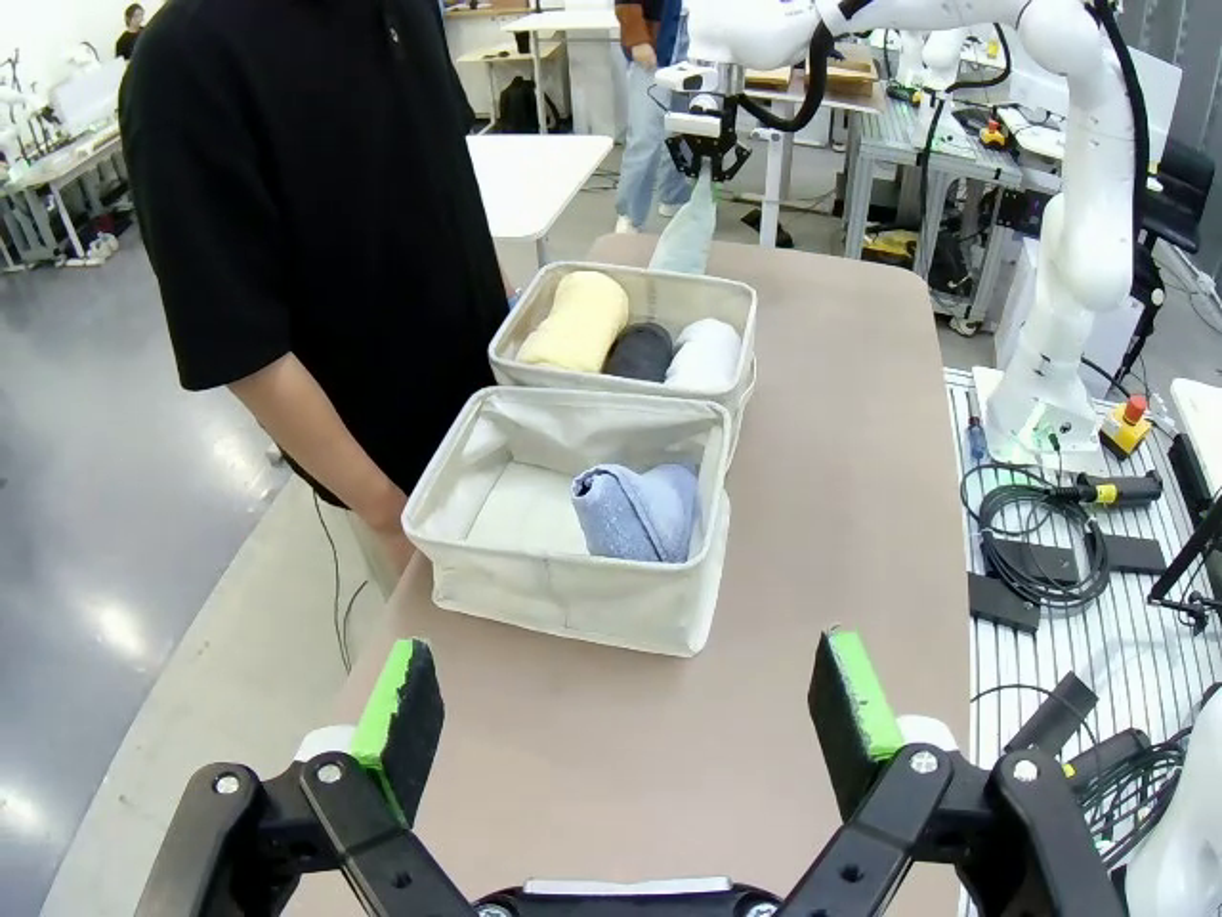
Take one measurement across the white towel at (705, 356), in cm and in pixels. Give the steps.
True size: about 7.3 cm
Endpoints: (679, 349), (738, 366)
Size in pixels = sqrt((738 - 679)^2 + (366 - 349)^2) = 61 px
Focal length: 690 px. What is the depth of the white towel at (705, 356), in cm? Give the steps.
Depth = focal length * true size / size in pixels = 690 * 7.3 / 61 = 82.6 cm
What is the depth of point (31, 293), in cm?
336.2
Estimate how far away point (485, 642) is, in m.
0.654
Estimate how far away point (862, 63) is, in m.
2.007
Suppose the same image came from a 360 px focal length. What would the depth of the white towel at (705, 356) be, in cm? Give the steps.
Depth = focal length * true size / size in pixels = 360 * 7.3 / 61 = 43.1 cm
